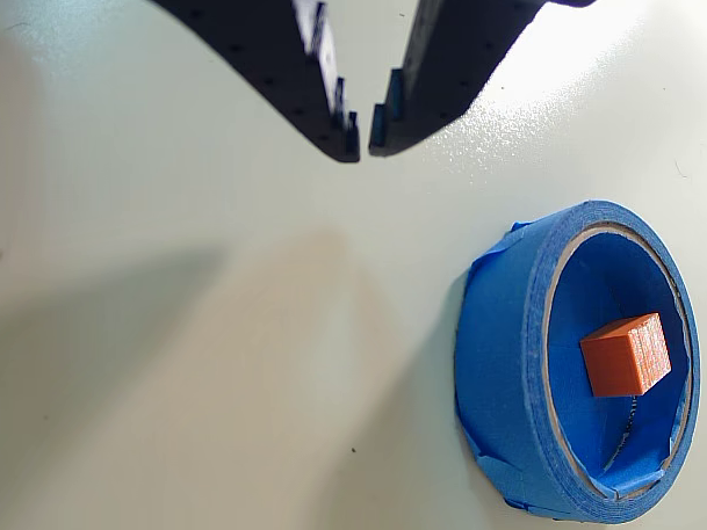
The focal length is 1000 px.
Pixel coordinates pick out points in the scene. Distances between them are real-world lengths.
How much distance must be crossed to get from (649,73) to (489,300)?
0.247 feet

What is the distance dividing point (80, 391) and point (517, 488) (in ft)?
0.259

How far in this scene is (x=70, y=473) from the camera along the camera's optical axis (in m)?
0.125

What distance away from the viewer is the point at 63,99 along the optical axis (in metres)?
0.127

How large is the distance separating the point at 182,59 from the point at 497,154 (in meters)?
0.064

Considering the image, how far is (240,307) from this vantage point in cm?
14.2

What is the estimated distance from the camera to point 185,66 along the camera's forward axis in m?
0.139

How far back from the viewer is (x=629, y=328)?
18.1 centimetres

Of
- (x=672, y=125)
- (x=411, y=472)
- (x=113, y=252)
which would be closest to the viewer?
(x=113, y=252)

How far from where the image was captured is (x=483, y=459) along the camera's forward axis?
16.9 centimetres

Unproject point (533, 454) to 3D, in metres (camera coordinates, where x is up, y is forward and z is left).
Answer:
(-0.031, 0.162, -0.029)

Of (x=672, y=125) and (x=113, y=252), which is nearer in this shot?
(x=113, y=252)

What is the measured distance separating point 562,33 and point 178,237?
95 mm

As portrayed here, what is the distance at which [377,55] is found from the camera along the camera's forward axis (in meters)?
0.162

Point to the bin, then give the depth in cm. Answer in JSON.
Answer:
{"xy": [504, 338], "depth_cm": 16.1}

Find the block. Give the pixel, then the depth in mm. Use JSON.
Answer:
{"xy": [626, 355], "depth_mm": 179}

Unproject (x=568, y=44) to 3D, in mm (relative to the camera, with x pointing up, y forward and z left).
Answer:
(43, 194, -42)

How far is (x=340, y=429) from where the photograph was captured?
15.3 cm
